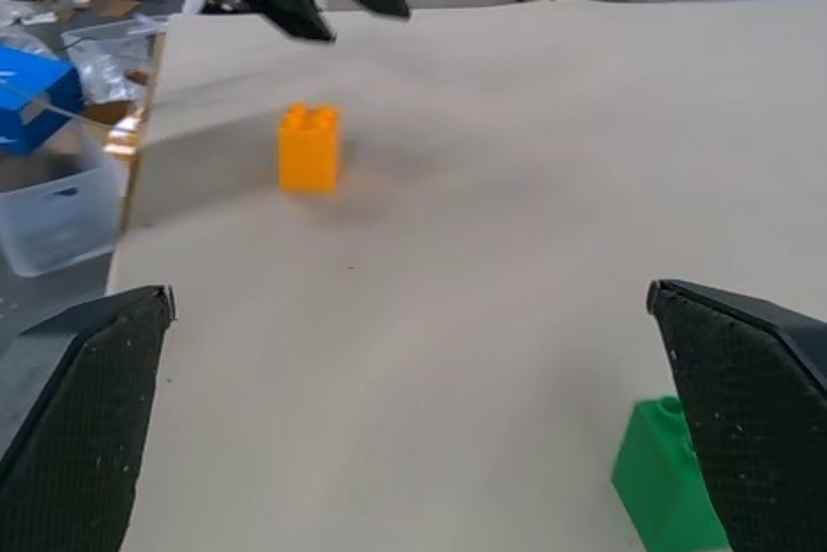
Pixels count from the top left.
The orange-yellow cube at x=308, y=133 is where the green cube at x=658, y=478 needs to go. Does it have to move closer to the camera or farther from the camera?
Answer: farther
I'm trying to figure out the layout here. Is the green cube at x=658, y=478 on the left or the right of the orange-yellow cube at x=308, y=133 in the photo?
Answer: right
If the robot picked up the orange-yellow cube at x=308, y=133 and carried it over to the green cube at x=658, y=478, would it move up or down in the image?
Answer: down
Looking at the gripper camera image, is the orange-yellow cube at x=308, y=133 narrower than 0.01 m?
Answer: no
